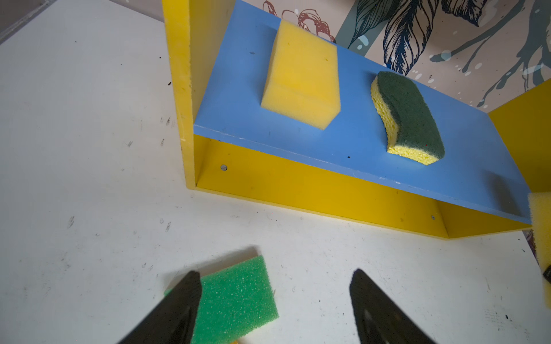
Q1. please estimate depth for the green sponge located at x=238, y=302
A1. 22.5 centimeters

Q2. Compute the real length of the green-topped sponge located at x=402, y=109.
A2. 11.7 centimeters

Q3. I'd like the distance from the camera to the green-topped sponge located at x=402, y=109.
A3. 22.5 centimeters

